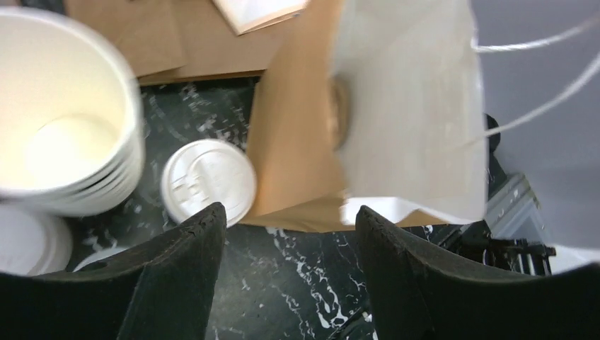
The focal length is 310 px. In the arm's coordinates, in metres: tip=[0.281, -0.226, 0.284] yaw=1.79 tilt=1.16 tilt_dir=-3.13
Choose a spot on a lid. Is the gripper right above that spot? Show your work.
Lid: pixel (209, 176)
Where the gripper would land: (199, 232)
Error right in the picture ≈ -0.013 m, ignoring height (the point only appears right of the landing spot because of the viewpoint)
Error up in the picture ≈ 0.046 m
Picture right, in the arm's axes = (cos(yaw), sin(yaw)) = (cos(1.79), sin(1.79)) = (-0.217, 0.976)
Picture up, in the arm's axes = (-sin(yaw), cos(yaw)) = (-0.976, -0.217)
Move = error right × picture right + error up × picture up = -0.013 × (-0.217, 0.976) + 0.046 × (-0.976, -0.217) = (-0.042, -0.023) m
New position = tip + move = (0.281, -0.226) + (-0.042, -0.023) = (0.239, -0.249) m
Length of the move = √((-0.042)² + (-0.023)²) = 0.048 m
Lined up (within 0.02 m)? 0.048 ≥ 0.02, so no
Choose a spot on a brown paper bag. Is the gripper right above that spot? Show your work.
Brown paper bag: pixel (390, 46)
Where the gripper would land: (199, 232)
Error right in the picture ≈ 0.152 m
Error up in the picture ≈ 0.189 m
Picture right, in the arm's axes = (cos(yaw), sin(yaw)) = (cos(1.79), sin(1.79)) = (-0.217, 0.976)
Picture up, in the arm's axes = (-sin(yaw), cos(yaw)) = (-0.976, -0.217)
Move = error right × picture right + error up × picture up = 0.152 × (-0.217, 0.976) + 0.189 × (-0.976, -0.217) = (-0.217, 0.107) m
New position = tip + move = (0.281, -0.226) + (-0.217, 0.107) = (0.064, -0.119) m
Length of the move = √((-0.217)² + 0.107²) = 0.242 m
Lined up (within 0.02 m)? 0.242 ≥ 0.02, so no
